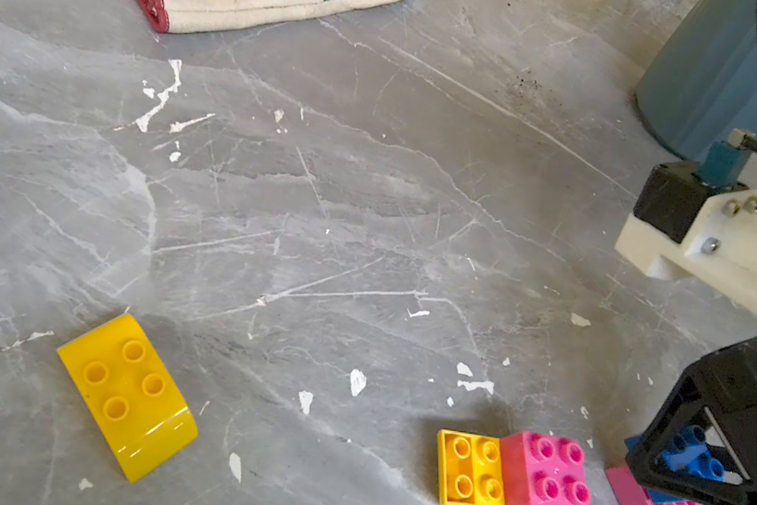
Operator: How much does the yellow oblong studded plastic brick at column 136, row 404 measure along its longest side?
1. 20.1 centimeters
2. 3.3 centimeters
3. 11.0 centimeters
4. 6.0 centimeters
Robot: 4. 6.0 centimeters
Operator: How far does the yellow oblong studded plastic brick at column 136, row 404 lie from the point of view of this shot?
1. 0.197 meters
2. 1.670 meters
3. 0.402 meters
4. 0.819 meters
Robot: 1. 0.197 meters
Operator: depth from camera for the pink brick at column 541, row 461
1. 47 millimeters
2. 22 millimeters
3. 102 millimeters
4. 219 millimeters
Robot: 4. 219 millimeters
